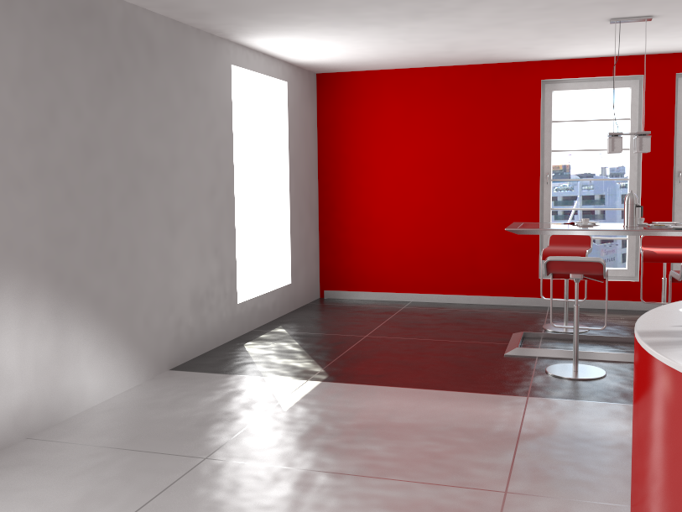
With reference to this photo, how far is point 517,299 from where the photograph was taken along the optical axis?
26.4ft

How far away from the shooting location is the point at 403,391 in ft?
16.2

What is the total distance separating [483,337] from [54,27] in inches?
165

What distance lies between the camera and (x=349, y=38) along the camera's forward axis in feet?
20.9

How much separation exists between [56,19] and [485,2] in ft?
9.16

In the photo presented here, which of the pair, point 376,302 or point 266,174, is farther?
point 376,302

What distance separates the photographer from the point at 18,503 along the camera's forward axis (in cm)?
332

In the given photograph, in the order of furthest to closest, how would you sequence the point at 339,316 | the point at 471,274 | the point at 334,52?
the point at 471,274 → the point at 339,316 → the point at 334,52

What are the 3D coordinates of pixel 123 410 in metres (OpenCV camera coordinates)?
(-1.34, 0.95, 4.62)

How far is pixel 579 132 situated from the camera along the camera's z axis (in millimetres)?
7815

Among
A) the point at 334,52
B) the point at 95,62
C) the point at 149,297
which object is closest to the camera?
the point at 95,62

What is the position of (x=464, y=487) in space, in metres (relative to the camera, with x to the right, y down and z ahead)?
(0.56, 1.06, 3.41)

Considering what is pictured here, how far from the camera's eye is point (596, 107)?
7.74 m

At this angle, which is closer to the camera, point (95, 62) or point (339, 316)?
point (95, 62)

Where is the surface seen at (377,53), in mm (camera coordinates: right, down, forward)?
(349, -1958, 7159)

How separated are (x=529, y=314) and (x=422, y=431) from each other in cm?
372

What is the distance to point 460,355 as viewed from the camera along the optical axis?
5885 mm

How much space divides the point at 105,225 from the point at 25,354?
1.02m

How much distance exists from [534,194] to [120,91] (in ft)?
15.2

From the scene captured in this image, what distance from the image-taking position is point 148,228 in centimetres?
525

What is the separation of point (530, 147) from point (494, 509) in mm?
5369

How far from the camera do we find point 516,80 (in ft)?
25.7

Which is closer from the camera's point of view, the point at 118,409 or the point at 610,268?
the point at 118,409
